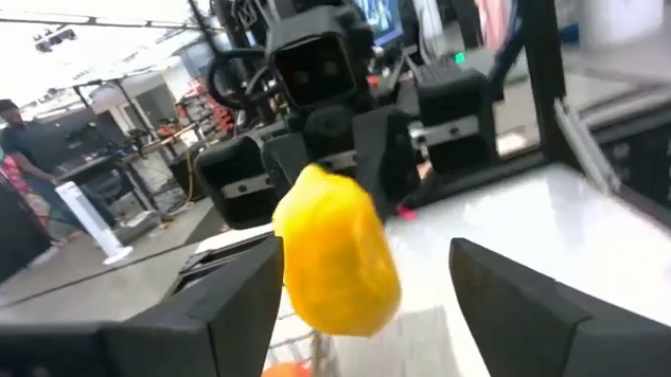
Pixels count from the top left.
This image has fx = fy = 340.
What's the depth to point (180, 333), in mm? Approximately 50 mm.
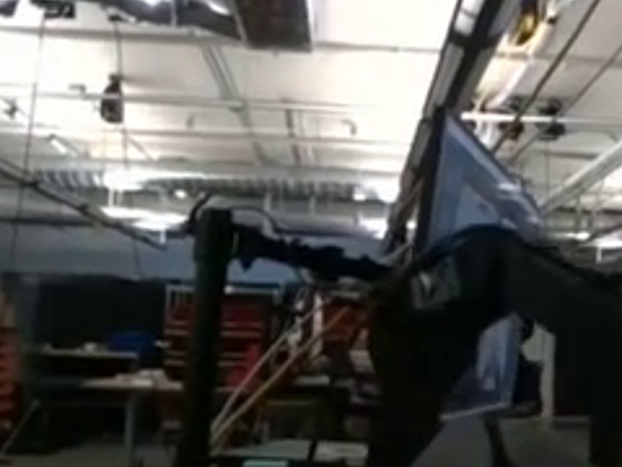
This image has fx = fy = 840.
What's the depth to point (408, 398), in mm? Approximately 595 mm.
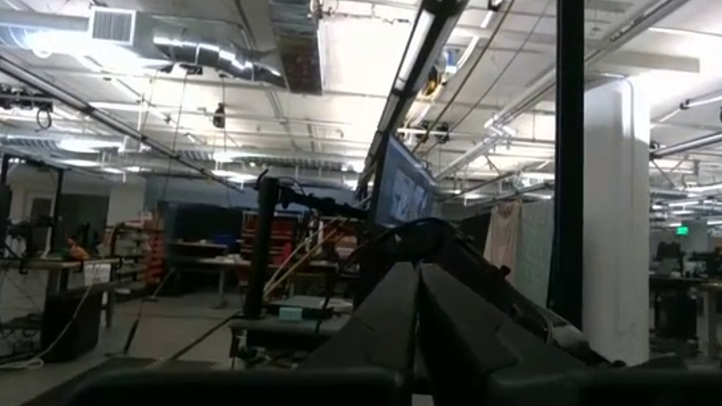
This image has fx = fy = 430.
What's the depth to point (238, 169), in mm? Approximately 5316 mm.
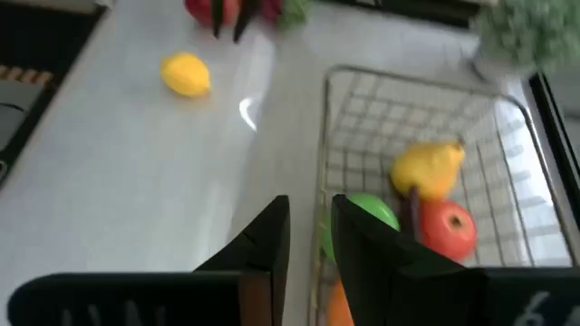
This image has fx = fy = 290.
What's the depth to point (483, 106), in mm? Approximately 461 mm.
